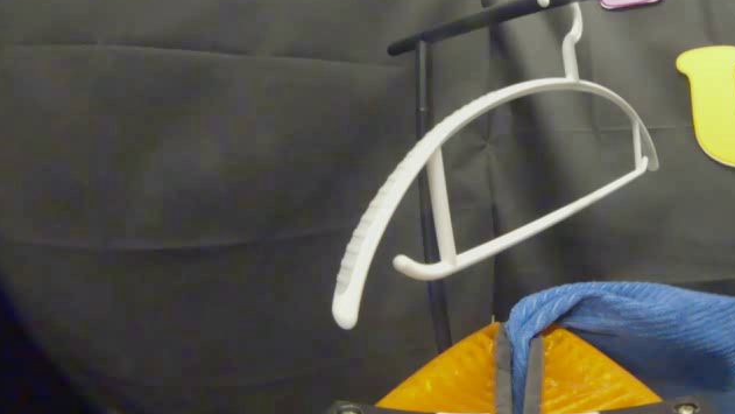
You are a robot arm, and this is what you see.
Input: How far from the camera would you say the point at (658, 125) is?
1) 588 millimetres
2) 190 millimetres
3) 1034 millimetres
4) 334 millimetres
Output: 1
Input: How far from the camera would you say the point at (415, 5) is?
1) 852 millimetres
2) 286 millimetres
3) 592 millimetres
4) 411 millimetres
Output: 1
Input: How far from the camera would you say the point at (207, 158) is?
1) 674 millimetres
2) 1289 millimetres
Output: 1
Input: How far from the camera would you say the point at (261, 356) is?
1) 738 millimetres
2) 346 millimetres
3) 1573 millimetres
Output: 1
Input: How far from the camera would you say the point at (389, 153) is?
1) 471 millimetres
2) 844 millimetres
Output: 2
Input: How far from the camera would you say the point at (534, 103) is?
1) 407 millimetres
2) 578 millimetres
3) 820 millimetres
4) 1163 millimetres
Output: 3
